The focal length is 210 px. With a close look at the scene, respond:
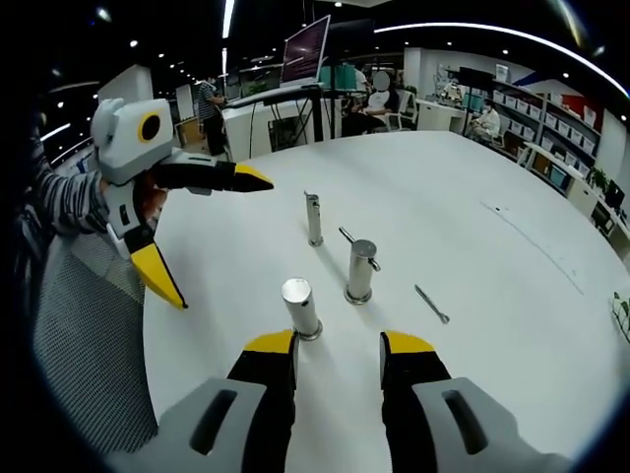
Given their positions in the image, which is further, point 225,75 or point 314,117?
point 225,75

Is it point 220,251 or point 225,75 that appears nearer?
point 220,251

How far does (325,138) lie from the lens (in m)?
1.950

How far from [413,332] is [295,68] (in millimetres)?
793

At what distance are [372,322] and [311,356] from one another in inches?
2.42

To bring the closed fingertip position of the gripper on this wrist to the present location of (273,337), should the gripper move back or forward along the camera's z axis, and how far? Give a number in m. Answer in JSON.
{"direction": "back", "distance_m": 0.029}

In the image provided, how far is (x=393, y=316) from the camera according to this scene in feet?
0.581

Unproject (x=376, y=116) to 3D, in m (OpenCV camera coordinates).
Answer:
(0.555, -1.418, 2.030)

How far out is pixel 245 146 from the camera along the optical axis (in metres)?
1.675

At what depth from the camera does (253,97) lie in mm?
430

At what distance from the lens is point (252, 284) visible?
0.687 ft

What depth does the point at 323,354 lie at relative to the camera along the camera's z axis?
15.5 centimetres

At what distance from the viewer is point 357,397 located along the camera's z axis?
0.126 metres

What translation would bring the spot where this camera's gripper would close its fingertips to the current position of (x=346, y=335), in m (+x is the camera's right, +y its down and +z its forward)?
(0.013, 0.019, 0.041)

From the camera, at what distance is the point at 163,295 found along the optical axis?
9.4 cm

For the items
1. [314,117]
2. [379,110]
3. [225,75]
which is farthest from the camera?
[225,75]

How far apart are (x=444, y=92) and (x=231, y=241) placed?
4.768 metres

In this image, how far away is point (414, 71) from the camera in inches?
146.16

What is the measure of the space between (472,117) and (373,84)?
2.266 metres

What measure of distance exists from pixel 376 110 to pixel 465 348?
8.151ft

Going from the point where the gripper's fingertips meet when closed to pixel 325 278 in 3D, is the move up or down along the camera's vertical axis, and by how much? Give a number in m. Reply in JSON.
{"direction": "up", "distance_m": 0.024}

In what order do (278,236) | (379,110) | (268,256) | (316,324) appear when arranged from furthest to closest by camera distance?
(379,110)
(278,236)
(268,256)
(316,324)

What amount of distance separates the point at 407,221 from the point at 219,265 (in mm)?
256

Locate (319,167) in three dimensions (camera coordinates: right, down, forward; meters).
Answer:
(-0.018, -0.159, 0.427)

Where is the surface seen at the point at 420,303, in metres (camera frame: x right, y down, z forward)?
(0.092, 0.061, 0.185)

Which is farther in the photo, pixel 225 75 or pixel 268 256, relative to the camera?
pixel 225 75

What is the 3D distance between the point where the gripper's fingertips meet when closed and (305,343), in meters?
0.050
